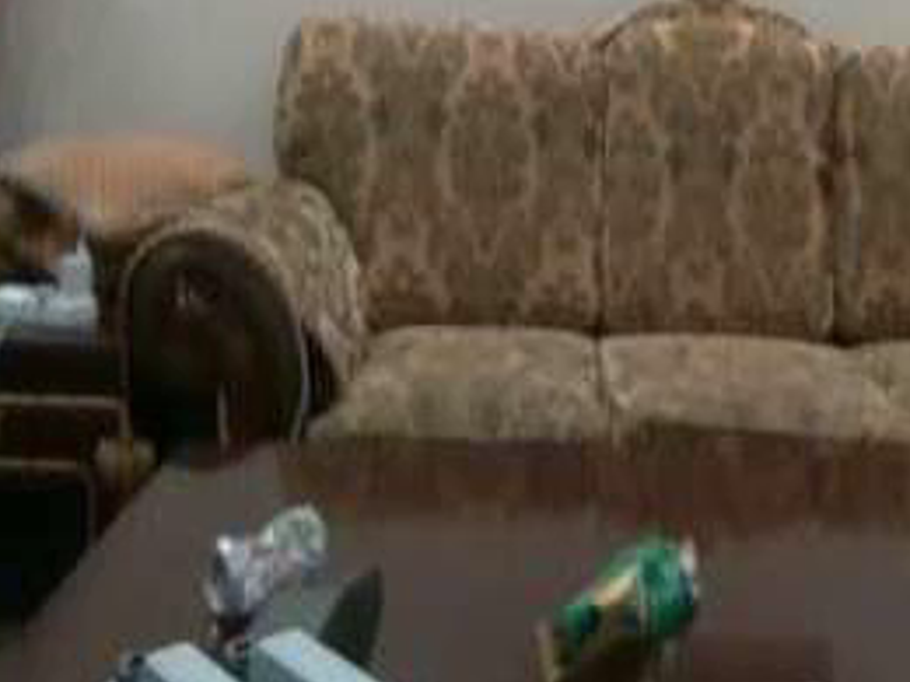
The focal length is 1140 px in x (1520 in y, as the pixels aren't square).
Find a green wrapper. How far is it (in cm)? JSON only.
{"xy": [638, 599], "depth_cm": 105.7}
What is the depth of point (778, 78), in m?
2.645
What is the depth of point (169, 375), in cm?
201.4
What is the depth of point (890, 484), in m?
1.522
